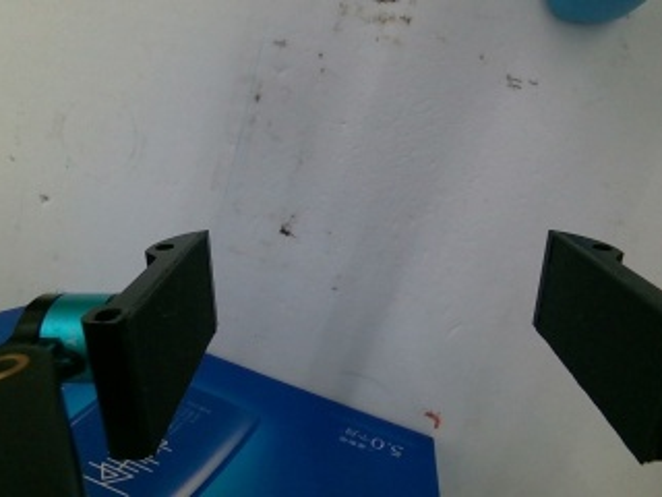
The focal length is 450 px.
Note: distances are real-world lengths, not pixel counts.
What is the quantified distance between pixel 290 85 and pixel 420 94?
7.1 cm

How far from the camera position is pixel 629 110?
8.82 inches

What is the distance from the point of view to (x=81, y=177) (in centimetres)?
27.4

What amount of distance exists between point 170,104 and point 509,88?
18.8 centimetres

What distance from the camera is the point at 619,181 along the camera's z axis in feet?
0.748

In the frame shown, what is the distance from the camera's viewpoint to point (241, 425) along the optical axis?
216mm

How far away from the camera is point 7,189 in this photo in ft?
0.929

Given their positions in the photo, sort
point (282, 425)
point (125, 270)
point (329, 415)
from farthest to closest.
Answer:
1. point (125, 270)
2. point (329, 415)
3. point (282, 425)

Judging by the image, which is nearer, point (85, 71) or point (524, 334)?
point (524, 334)

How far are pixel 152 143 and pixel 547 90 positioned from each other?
221mm

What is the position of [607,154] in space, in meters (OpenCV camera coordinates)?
(0.142, -0.048, 0.228)

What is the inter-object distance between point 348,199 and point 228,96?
90mm

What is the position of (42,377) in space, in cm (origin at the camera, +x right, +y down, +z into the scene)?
(-3.9, 1.8, 6.1)

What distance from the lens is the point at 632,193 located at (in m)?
0.228

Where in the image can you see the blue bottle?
[594, 7]

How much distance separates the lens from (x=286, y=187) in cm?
25.5

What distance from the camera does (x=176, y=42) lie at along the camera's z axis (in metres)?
0.256

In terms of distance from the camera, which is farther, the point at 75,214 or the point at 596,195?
the point at 75,214
